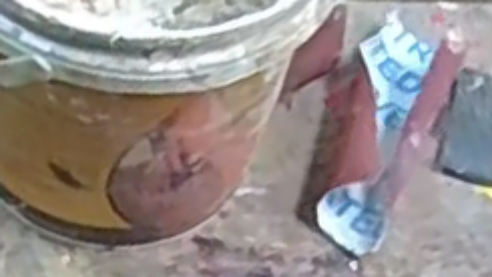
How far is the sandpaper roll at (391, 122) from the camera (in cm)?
43.5
